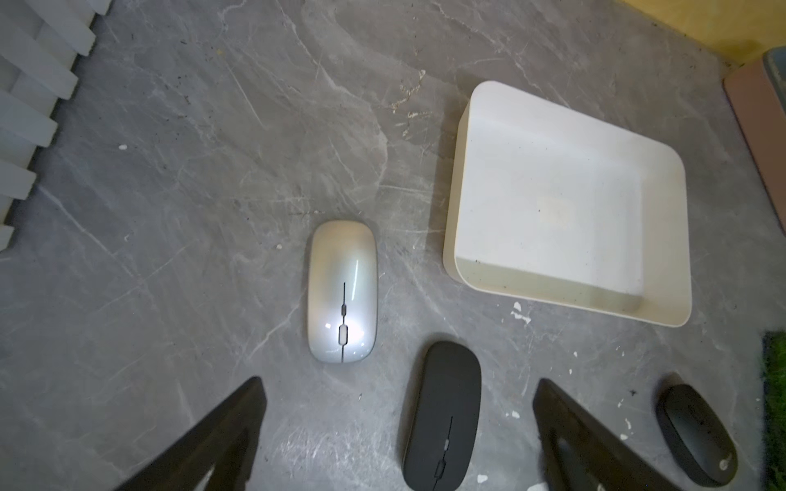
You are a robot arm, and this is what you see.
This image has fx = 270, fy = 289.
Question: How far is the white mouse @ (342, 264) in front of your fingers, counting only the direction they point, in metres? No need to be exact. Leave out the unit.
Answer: 0.13

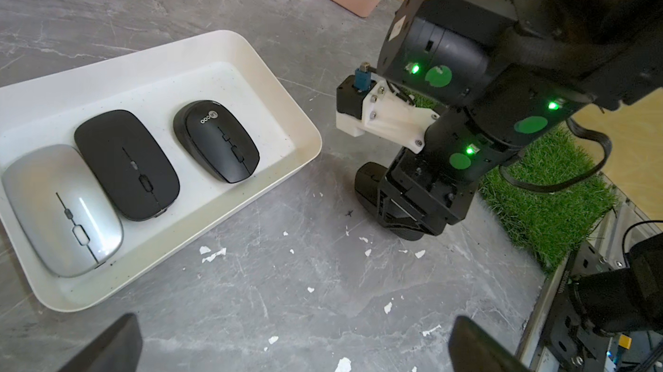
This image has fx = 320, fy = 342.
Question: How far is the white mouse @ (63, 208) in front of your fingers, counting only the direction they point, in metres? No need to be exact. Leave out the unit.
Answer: 0.14

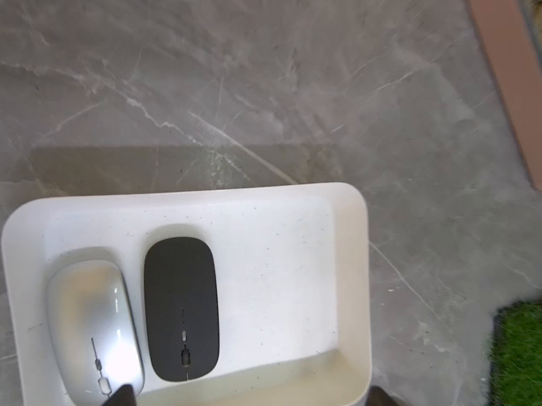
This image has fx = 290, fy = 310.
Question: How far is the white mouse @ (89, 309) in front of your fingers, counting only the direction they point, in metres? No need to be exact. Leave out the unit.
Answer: 0.10

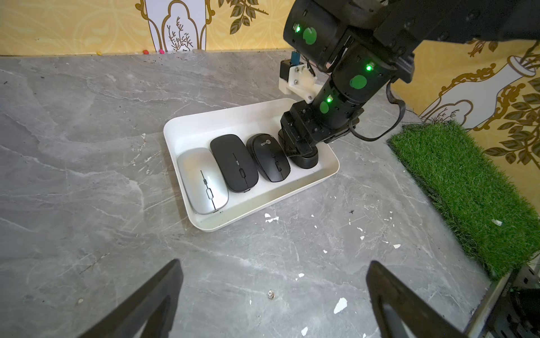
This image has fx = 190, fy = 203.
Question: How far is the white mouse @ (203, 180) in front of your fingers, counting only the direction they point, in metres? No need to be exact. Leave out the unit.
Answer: 0.18

